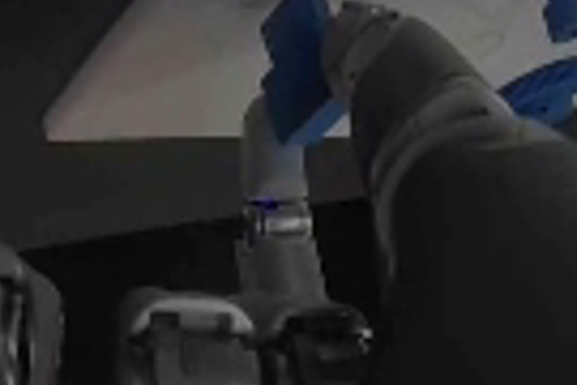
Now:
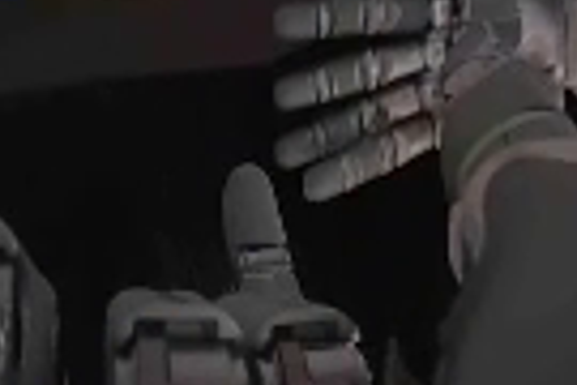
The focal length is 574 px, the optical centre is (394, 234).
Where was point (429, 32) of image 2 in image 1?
out of view
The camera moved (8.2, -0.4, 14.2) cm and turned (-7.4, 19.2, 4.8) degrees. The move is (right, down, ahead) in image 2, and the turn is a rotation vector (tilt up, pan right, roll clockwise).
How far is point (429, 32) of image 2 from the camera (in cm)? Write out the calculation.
Same point in image 1: out of view, so can't triangulate
Depth ≈ 37.3 cm
